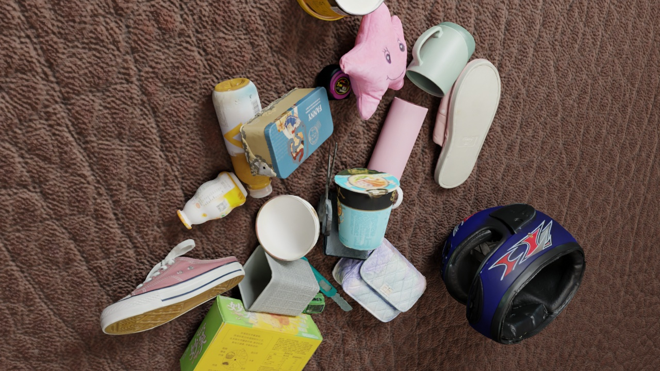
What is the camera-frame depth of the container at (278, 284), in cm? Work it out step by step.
Opposite edges: (238, 285), (319, 285)
Actual size parallel to the image plane ≈ 14.6 cm
Size in pixels = 319 - 238 = 81 px
Focal length ≈ 470 px
Depth = focal length * actual size / size in pixels = 470 * 14.6 / 81 = 84.7 cm
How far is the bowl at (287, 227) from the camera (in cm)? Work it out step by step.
Opposite edges: (287, 194), (287, 261)
Actual size parallel to the image plane ≈ 11.6 cm
Size in pixels = 261 - 194 = 67 px
Depth = focal length * actual size / size in pixels = 470 * 11.6 / 67 = 81.4 cm
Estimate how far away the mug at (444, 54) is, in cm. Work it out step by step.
Opposite edges: (459, 25), (419, 88)
Actual size parallel to the image plane ≈ 12.9 cm
Size in pixels = sqrt((459 - 419)^2 + (88 - 25)^2) = 75 px
Depth = focal length * actual size / size in pixels = 470 * 12.9 / 75 = 80.8 cm
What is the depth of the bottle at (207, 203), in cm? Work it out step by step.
Opposite edges: (181, 222), (240, 182)
Actual size parallel to the image plane ≈ 11.3 cm
Size in pixels = sqrt((240 - 181)^2 + (222 - 182)^2) = 71 px
Depth = focal length * actual size / size in pixels = 470 * 11.3 / 71 = 74.8 cm
